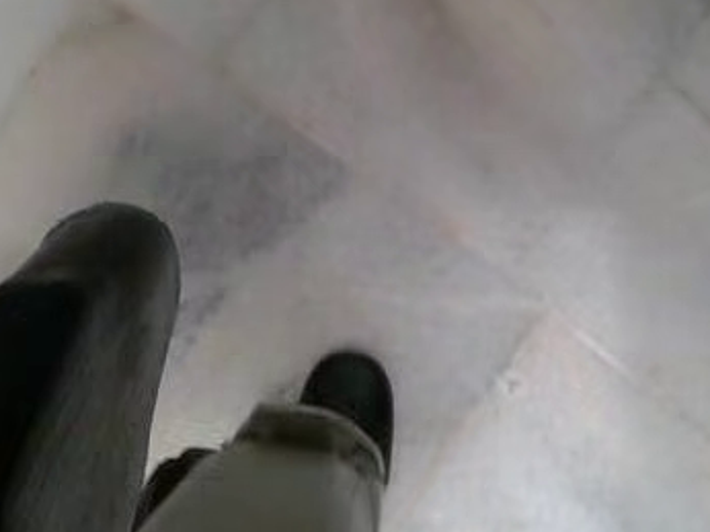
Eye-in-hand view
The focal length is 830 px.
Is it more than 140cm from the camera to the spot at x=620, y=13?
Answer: no
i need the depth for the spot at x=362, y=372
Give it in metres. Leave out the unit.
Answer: 0.625
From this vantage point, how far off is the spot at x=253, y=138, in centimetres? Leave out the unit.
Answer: 63.5
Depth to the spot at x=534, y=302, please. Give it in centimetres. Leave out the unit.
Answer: 62.6
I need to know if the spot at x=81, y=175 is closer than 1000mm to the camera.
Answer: yes
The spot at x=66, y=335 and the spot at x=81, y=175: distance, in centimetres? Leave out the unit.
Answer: 61.3
